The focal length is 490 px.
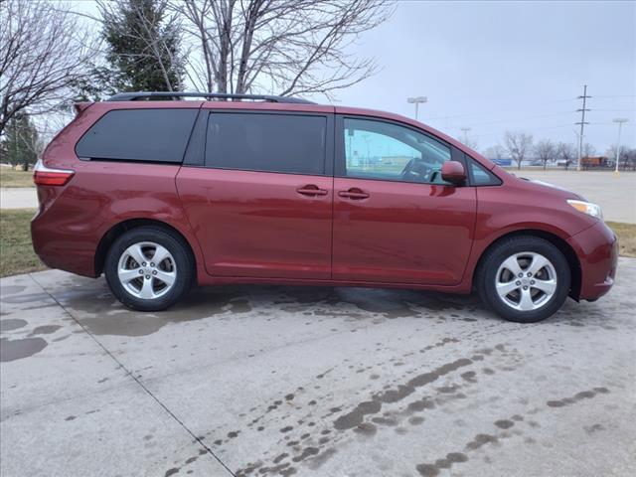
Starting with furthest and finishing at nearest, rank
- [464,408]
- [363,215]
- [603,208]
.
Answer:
1. [603,208]
2. [363,215]
3. [464,408]

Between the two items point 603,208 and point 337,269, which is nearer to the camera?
point 337,269

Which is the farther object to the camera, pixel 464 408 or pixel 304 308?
pixel 304 308

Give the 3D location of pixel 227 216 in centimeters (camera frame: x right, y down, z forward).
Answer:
(-75, -18, 402)

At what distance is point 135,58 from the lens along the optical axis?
8.72m

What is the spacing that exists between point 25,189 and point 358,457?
27.3 metres

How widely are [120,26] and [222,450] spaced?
7.09 meters

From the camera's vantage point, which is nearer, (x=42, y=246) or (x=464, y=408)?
(x=464, y=408)

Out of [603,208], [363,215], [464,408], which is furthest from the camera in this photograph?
[603,208]

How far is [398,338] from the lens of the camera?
361 centimetres

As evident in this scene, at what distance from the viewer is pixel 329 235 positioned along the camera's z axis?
13.0 ft

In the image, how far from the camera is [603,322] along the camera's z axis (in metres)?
4.01

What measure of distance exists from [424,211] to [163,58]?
5.81m

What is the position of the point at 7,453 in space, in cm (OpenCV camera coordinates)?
(-147, 102, 232)

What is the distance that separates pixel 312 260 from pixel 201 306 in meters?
1.18

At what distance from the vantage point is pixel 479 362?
3193 mm

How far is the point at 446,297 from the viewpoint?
4711 millimetres

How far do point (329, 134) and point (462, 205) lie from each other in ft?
4.02

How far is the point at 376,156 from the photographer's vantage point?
13.3 ft

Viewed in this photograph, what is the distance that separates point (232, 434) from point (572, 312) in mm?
3249

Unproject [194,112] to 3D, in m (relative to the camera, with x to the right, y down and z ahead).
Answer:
(-1.05, -1.07, 4.16)

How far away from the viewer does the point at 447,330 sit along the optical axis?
12.4 ft

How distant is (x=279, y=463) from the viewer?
7.16ft
